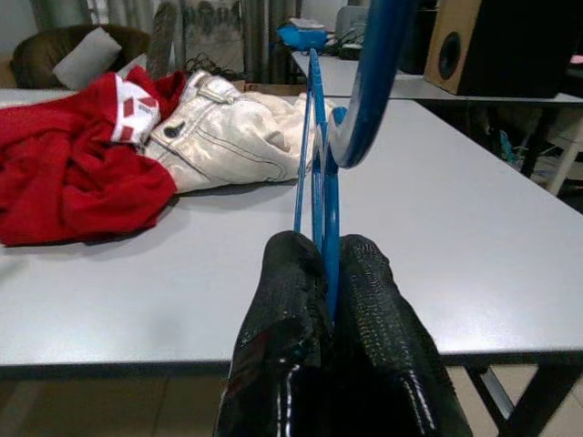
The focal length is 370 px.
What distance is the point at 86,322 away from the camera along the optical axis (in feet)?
0.842

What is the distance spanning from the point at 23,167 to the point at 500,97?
3.297 feet

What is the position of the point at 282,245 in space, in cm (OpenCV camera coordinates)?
(-0.1, 0.7, 8.3)

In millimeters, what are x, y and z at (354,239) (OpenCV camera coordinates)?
(15, 6, 85)

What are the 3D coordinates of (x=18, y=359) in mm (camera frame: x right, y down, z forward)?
(-169, 91, 231)

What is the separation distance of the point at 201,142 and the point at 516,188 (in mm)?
407

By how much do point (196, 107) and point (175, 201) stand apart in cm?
11.8

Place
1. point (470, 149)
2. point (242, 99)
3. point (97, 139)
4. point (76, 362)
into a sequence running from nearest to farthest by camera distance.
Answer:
point (76, 362)
point (97, 139)
point (242, 99)
point (470, 149)

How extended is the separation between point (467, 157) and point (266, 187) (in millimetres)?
334

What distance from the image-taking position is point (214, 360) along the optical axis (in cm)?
23.5

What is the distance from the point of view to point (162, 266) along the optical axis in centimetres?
31.2

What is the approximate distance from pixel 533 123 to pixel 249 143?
993 mm

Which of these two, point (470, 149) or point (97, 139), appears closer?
point (97, 139)

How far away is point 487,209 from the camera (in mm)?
422

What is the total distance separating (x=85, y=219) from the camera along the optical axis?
316 millimetres

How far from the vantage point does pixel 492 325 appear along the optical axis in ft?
0.888

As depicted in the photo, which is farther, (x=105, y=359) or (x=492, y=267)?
(x=492, y=267)

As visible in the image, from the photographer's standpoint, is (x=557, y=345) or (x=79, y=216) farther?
(x=79, y=216)

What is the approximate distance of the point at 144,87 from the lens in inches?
17.31

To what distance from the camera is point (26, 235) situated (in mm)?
323

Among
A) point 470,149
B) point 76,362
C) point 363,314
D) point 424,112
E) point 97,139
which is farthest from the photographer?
point 424,112

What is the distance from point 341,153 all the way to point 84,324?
259 mm

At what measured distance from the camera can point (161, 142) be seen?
16.11 inches
